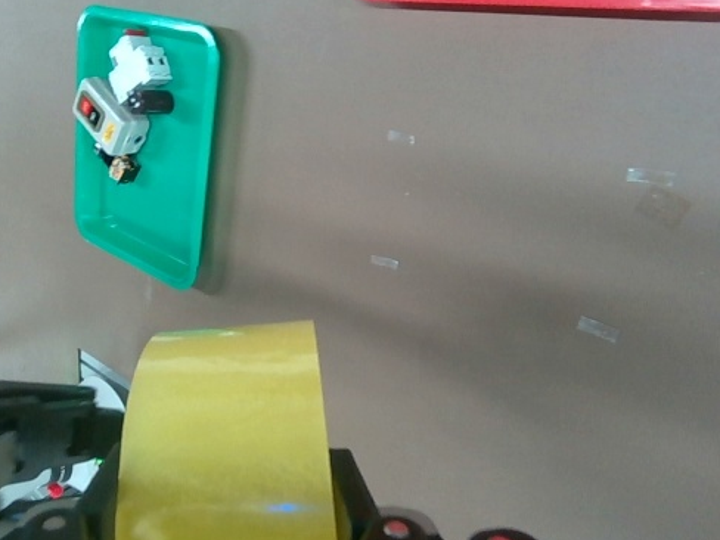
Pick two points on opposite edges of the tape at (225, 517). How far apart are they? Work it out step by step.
Real span ≈ 4.6 cm
Opposite edges: (119, 476), (329, 469)
Apparent span = √((329 - 119)² + (476 - 469)²) = 210 px
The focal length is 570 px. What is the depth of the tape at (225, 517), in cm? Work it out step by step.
Depth = focal length · real span / apparent span = 570 · 4.6 / 210 = 12.5 cm
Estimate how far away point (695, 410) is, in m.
0.45
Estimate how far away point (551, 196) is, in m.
0.48
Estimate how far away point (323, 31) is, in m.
0.58
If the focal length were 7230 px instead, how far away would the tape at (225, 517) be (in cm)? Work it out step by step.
Depth = focal length · real span / apparent span = 7230 · 4.6 / 210 = 158.4 cm
